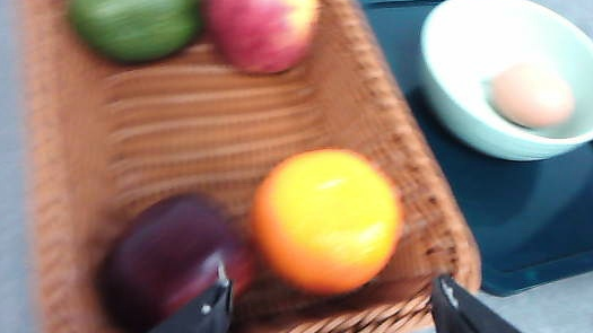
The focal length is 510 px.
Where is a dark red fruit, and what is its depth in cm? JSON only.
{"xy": [163, 261], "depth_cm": 21.8}
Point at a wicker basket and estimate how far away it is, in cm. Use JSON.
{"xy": [125, 137], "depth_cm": 31.4}
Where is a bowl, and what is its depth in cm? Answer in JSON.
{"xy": [477, 35], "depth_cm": 40.3}
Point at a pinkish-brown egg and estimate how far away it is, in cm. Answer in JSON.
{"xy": [530, 94], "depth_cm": 39.6}
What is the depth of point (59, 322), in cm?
20.3
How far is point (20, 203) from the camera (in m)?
0.291
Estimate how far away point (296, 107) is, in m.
0.357
